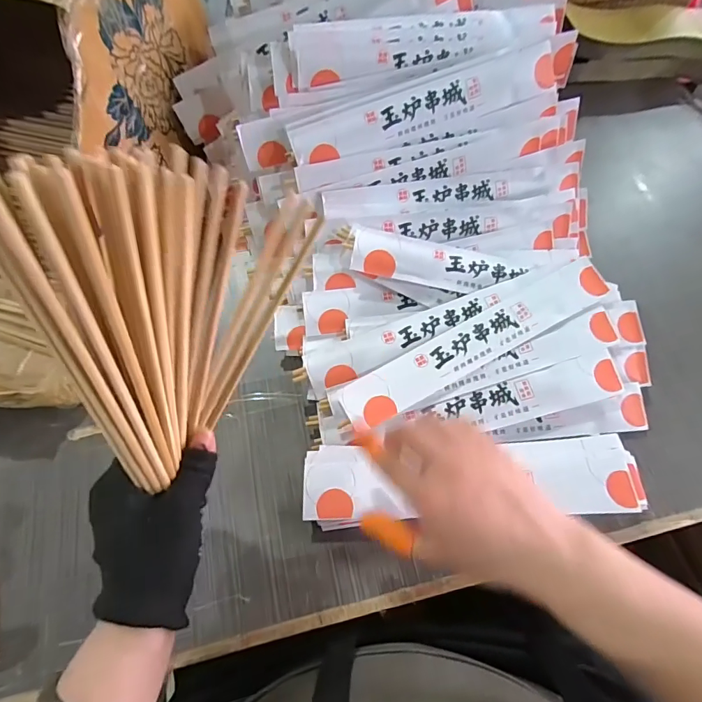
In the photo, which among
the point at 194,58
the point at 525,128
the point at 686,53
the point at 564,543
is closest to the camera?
the point at 564,543

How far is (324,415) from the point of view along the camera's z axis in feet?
1.309

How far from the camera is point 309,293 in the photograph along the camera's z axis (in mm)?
430

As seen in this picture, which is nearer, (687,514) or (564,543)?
(564,543)

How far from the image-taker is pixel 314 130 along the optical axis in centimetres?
42.0

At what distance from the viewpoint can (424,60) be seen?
42.9cm

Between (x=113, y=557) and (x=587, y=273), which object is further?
(x=587, y=273)

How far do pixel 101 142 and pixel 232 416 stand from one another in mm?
279

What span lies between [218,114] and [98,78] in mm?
125

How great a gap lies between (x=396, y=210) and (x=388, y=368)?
0.171m

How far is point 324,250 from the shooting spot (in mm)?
433

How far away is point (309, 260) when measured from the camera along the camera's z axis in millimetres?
430

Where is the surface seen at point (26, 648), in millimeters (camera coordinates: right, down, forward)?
(-255, 234, 337)

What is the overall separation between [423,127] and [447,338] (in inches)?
8.59

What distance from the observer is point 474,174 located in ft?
1.483

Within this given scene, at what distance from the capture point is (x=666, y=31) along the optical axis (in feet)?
1.885

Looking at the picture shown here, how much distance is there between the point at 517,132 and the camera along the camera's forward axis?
17.61 inches

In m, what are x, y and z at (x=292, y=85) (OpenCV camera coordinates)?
(-0.058, -0.262, 0.423)

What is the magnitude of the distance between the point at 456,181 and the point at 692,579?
665 mm

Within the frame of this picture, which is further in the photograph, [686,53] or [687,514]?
[686,53]

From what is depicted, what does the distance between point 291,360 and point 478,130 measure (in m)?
0.308

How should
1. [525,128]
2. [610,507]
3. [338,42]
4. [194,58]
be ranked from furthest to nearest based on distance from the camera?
[194,58] > [525,128] > [338,42] > [610,507]

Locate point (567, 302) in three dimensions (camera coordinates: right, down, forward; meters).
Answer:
(0.206, -0.046, 0.409)
